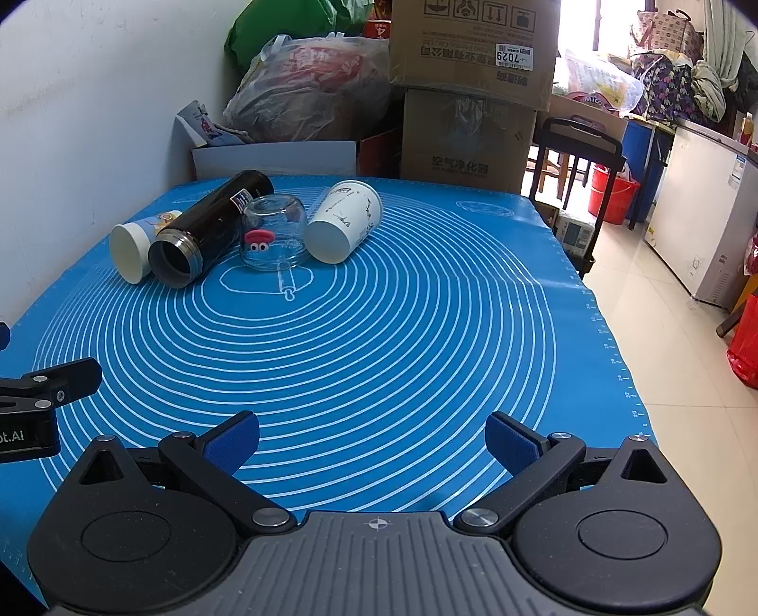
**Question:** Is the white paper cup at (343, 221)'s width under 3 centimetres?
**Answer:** Nope

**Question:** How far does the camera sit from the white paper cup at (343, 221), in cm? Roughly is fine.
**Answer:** 32 centimetres

